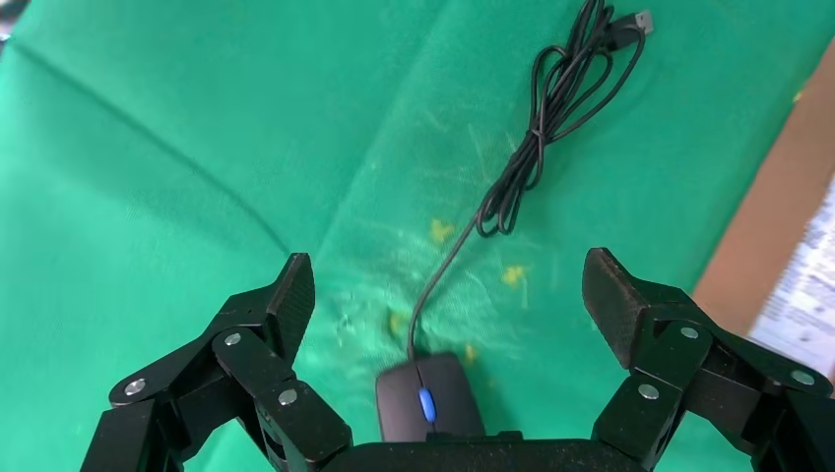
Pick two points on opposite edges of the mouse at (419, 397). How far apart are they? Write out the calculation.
Actual span ~ 5.5 cm
Edges: (378, 401), (472, 393)
Span in pixels = sqrt((472 - 378)**2 + (401 - 393)**2) = 94 px
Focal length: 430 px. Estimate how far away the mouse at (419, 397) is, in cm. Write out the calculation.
Distance = focal length * actual span / span in pixels = 430 * 5.5 / 94 = 25.2 cm
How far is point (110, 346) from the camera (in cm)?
21.2
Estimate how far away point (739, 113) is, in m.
0.280
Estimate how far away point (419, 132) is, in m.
0.228
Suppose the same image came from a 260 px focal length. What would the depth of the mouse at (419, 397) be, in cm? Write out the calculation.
Distance = focal length * actual span / span in pixels = 260 * 5.5 / 94 = 15.2 cm
